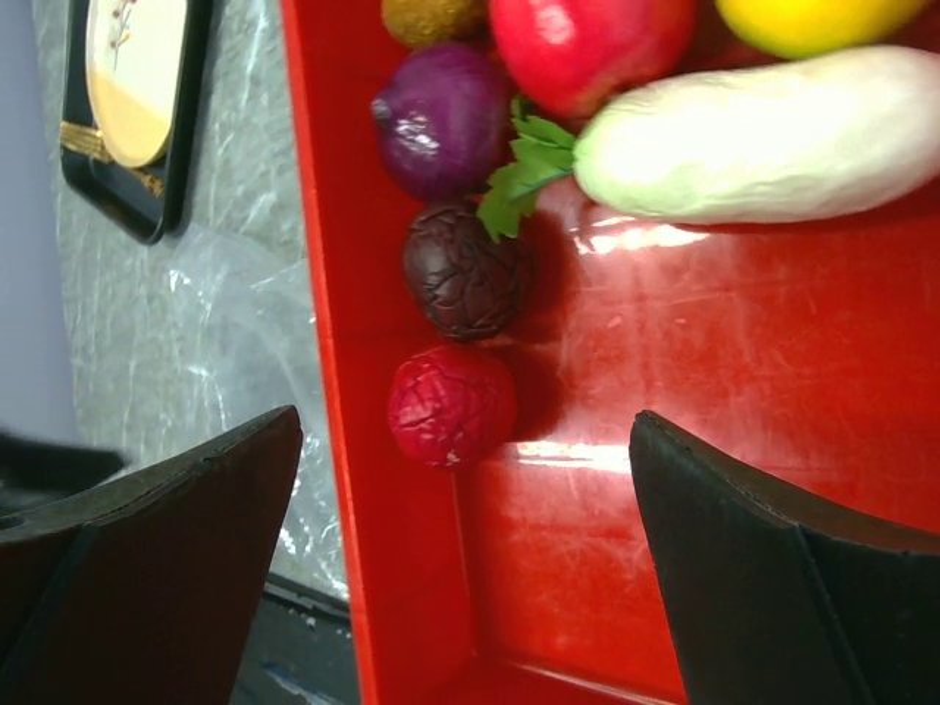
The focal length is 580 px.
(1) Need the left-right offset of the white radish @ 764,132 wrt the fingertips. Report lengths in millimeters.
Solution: 97mm right
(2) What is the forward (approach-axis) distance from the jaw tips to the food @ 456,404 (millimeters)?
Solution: 69mm
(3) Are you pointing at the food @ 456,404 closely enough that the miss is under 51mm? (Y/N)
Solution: N
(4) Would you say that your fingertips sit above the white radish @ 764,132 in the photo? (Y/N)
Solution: N
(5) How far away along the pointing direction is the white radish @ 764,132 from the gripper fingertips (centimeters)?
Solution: 9.4cm
